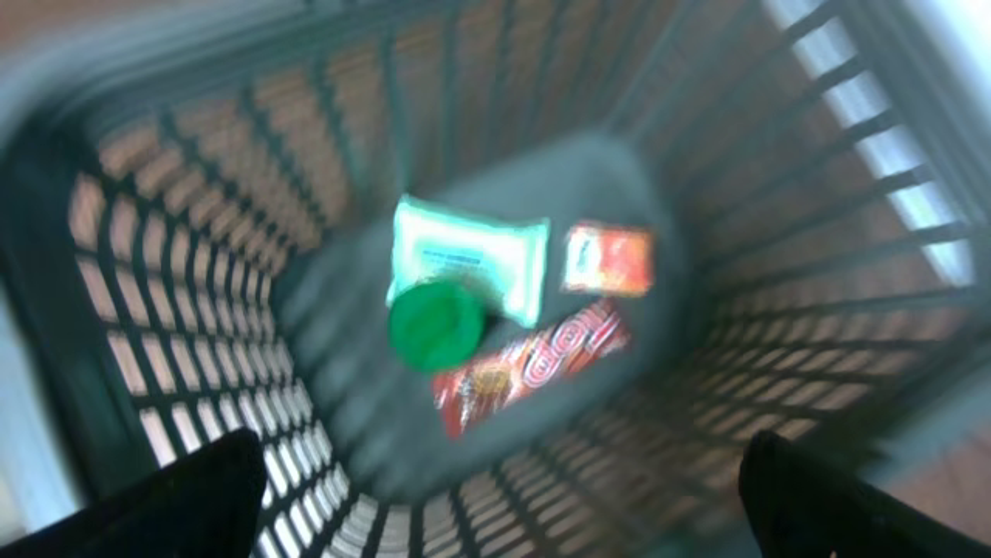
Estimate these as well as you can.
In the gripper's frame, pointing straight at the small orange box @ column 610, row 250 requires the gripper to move down.
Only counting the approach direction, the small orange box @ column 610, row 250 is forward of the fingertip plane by 33.5 centimeters.
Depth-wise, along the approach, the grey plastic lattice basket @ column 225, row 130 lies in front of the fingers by 18.2 centimeters.
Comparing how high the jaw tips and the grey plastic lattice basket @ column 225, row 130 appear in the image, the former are lower.
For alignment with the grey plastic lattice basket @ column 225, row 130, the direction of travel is left.
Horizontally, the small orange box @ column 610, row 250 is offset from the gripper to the right.
